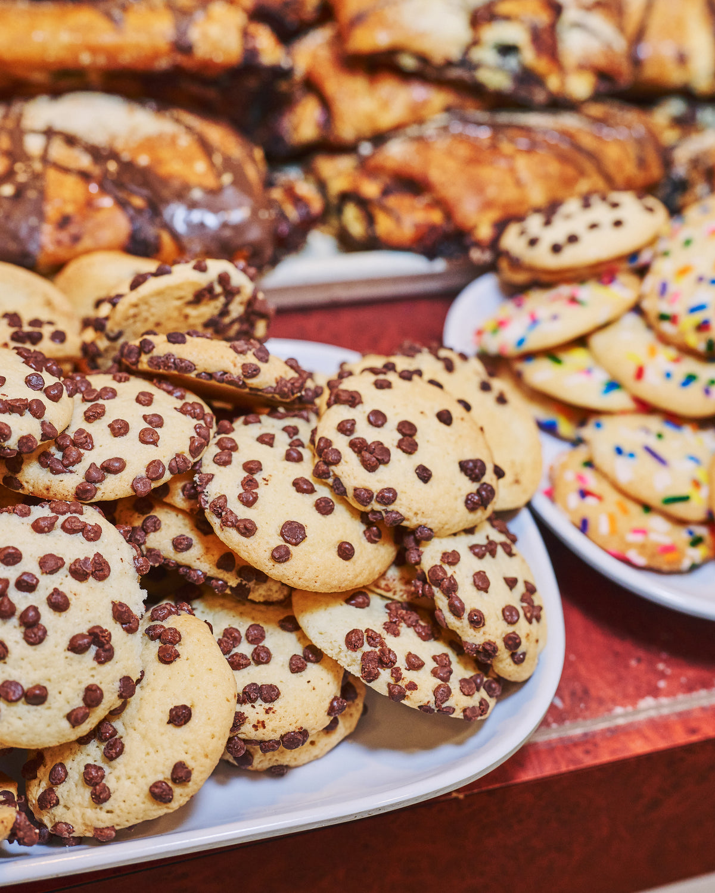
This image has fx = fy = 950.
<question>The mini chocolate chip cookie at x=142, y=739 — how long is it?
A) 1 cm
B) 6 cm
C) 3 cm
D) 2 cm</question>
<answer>B</answer>
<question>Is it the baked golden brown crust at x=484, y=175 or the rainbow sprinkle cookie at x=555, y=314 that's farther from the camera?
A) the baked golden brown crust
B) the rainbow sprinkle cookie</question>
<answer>A</answer>
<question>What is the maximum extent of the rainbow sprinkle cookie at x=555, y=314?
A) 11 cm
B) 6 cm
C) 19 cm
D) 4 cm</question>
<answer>B</answer>
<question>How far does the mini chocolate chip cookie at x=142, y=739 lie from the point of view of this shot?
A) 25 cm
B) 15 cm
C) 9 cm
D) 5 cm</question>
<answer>A</answer>
